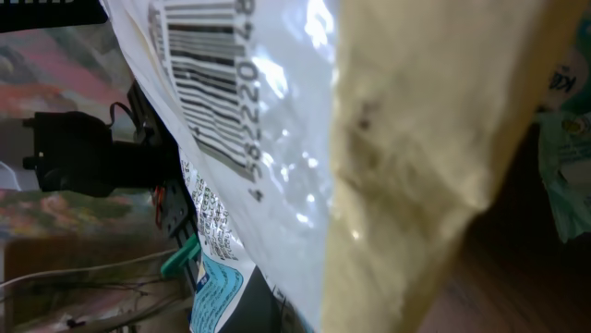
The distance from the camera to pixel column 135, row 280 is 1.85 meters.
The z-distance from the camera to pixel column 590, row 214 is 0.16 meters.
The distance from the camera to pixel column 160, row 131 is 0.45 meters.
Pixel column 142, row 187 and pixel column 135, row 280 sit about 1.78 meters from each other.
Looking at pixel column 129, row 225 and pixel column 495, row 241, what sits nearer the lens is pixel column 495, row 241.
